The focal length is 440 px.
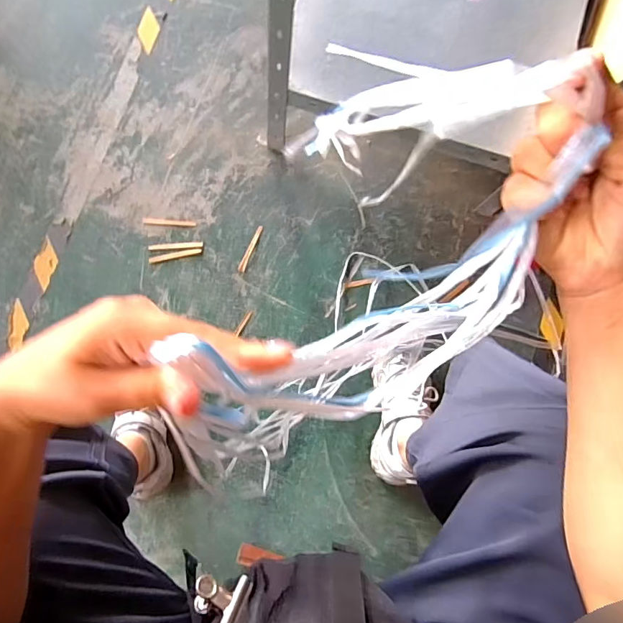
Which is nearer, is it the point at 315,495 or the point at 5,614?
the point at 5,614

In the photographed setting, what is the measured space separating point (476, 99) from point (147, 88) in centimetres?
91.1

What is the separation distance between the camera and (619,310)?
0.941 ft

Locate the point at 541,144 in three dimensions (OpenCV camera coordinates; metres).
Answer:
(0.124, -0.090, 0.258)

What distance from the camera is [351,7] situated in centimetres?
84.7

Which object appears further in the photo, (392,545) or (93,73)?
(93,73)

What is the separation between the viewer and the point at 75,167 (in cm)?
90.8

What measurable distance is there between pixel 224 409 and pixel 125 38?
1085 millimetres

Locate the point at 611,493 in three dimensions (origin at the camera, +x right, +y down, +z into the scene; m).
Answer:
(0.194, 0.120, 0.300)

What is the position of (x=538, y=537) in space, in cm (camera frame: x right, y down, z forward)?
(17.6, 17.9, 35.3)

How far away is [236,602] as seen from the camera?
436mm

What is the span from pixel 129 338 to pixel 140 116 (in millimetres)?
914

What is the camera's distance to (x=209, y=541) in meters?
0.778

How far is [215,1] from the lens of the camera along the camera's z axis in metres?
1.050

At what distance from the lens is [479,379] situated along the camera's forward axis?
0.592m

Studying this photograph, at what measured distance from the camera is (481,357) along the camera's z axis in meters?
0.591

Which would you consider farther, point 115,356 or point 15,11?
point 15,11

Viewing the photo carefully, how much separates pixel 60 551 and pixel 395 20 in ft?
3.164

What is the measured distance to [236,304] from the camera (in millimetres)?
885

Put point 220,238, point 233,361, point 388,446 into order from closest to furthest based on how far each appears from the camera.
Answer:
point 233,361 < point 388,446 < point 220,238

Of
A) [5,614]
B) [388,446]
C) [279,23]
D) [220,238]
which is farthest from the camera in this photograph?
[220,238]

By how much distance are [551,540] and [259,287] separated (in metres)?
0.666

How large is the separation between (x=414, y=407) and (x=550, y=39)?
2.334ft
